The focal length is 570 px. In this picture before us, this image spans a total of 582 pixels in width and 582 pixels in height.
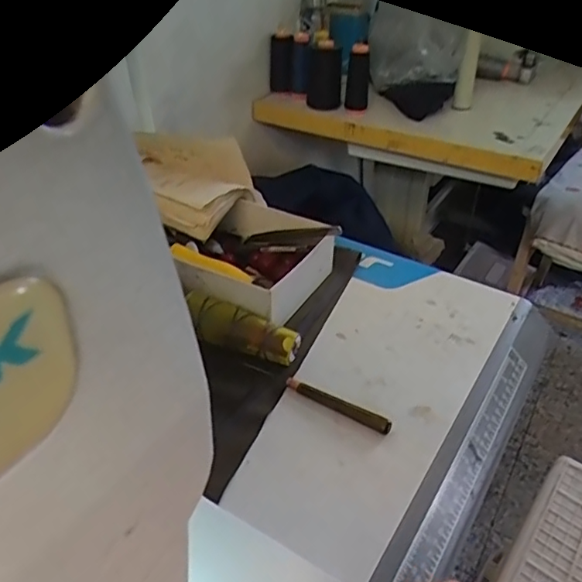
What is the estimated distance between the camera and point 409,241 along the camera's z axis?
138.3cm

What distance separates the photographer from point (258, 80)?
1.080m

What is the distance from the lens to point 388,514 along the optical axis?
400 millimetres

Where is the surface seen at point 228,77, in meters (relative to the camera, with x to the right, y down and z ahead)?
(-0.111, -0.378, 1.012)

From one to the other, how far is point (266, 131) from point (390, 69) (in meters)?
0.281

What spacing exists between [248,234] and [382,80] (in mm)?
598

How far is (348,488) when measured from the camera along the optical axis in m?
0.420

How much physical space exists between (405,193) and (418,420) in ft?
3.024

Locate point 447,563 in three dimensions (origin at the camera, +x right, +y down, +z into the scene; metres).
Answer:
(0.111, 0.193, 0.403)

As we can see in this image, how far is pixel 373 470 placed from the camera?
1.410ft

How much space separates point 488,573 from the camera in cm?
113.4

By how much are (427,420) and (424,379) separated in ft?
0.134

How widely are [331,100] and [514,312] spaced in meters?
0.610

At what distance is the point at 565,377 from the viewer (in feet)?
4.997

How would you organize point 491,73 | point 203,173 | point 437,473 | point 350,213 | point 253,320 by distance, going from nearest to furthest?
point 437,473 < point 253,320 < point 203,173 < point 350,213 < point 491,73

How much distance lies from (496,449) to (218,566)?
0.296 metres

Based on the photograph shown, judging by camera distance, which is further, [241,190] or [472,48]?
[472,48]

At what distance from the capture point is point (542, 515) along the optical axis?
80.5cm

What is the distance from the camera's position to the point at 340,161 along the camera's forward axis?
4.333 feet

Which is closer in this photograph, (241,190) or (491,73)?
(241,190)

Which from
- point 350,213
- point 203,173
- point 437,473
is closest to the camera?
point 437,473

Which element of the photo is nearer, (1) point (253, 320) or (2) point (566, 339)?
(1) point (253, 320)

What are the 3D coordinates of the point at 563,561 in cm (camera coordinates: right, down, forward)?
(36.4, 36.0, 76.0)
